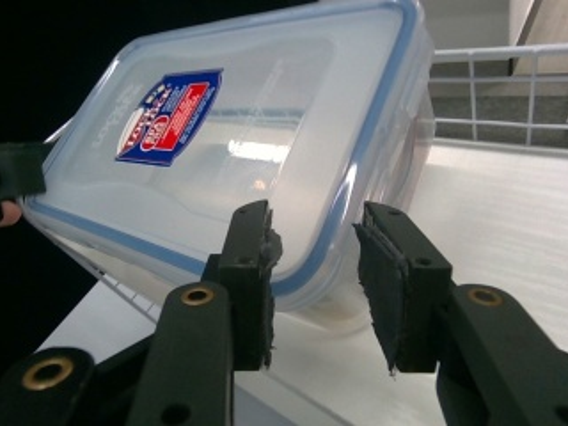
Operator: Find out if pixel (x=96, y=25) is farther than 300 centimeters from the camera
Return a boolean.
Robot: false
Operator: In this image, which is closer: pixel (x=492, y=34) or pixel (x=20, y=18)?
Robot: pixel (x=20, y=18)
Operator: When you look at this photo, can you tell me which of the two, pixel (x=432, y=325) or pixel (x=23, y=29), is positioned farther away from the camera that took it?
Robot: pixel (x=23, y=29)
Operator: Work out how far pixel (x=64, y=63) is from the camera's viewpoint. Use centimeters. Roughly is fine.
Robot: ~105 centimeters
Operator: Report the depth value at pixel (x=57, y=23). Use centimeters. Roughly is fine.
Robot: ~102 centimeters
